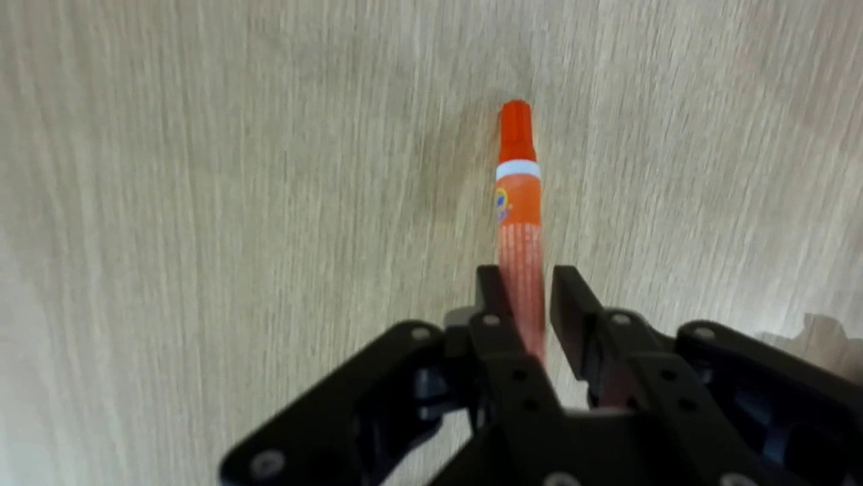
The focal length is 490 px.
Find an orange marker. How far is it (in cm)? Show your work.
Location: (516, 194)
Endpoints: (498, 231), (541, 230)
Size in the image = √((541 - 498)² + (231 - 230)²) = 43 px
Actual size ≈ 1.4 cm
Distance = focal length · actual size / size in the image = 490 · 1.4 / 43 = 16.0 cm
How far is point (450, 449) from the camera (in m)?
0.230
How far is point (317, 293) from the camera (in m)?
0.207
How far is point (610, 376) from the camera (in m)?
0.115
